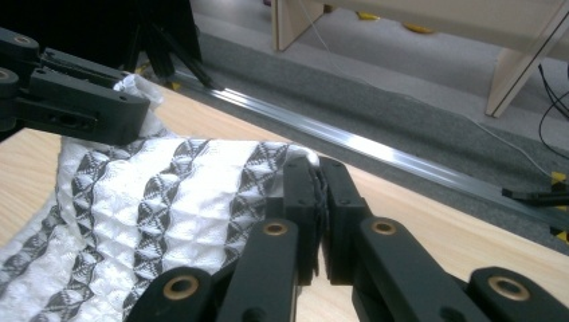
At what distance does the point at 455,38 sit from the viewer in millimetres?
1832

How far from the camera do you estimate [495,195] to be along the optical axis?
1108 mm

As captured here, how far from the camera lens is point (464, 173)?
1189 millimetres

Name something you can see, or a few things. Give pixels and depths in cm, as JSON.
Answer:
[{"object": "cloth", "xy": [167, 207], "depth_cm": 11.3}]

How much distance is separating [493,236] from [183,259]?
0.382 meters

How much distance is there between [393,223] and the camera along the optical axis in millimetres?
71

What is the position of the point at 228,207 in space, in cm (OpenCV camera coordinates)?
(-2.1, 1.8, 11.4)

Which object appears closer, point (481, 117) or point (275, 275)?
point (275, 275)

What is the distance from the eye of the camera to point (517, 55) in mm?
1277

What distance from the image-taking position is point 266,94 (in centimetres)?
150.5

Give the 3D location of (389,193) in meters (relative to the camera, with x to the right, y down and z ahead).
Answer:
(0.143, 0.045, 0.393)

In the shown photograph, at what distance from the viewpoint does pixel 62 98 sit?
0.355 ft

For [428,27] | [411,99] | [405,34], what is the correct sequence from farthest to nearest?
1. [405,34]
2. [411,99]
3. [428,27]

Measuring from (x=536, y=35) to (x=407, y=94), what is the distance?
0.526 meters

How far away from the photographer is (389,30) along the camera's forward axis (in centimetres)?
188.8

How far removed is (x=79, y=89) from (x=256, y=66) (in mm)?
1632

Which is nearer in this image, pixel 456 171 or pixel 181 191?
pixel 181 191

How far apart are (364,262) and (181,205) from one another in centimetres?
7.4
